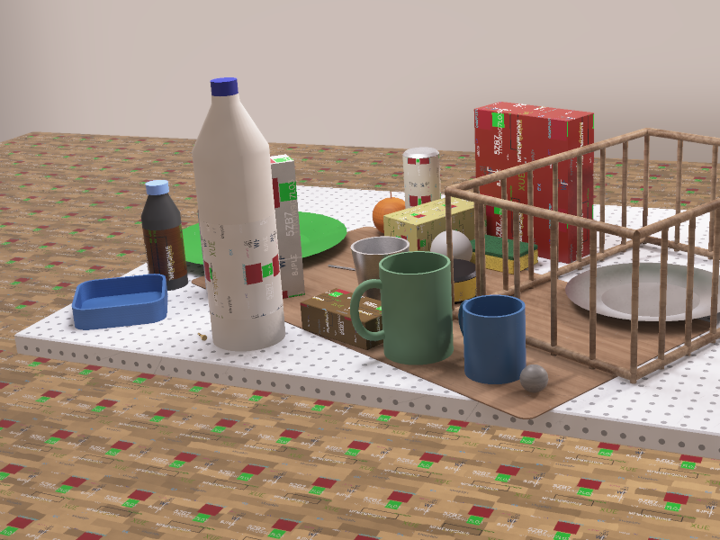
Q1. Between the mug at (493, 338) and the spot at pixel (550, 204), how much farther out is the latter?
[a] 0.8 m [b] 1.7 m [c] 0.4 m
A1. c

Q2. Give the 3D distance separating the ball at (534, 378) and the spot at pixel (85, 472).
[a] 2.1 m [b] 1.0 m [c] 0.3 m [d] 0.5 m
A2. a

Q3. please estimate depth for the spot at pixel (619, 250)
[a] 0.7 m [b] 0.5 m [c] 1.6 m [d] 1.1 m
A3. c

Q4. Please determine how far apart the mug at (493, 338) and the spot at pixel (619, 250) are.
[a] 0.3 m [b] 0.5 m
A4. b

Q5. How far does the spot at pixel (249, 181) sit from the plate at (620, 292)?
[a] 0.5 m [b] 0.2 m
A5. a

Q6. Need depth of the ball at (534, 378) from the camera.
[a] 2.0 m [b] 0.7 m [c] 1.2 m [d] 3.5 m
A6. c

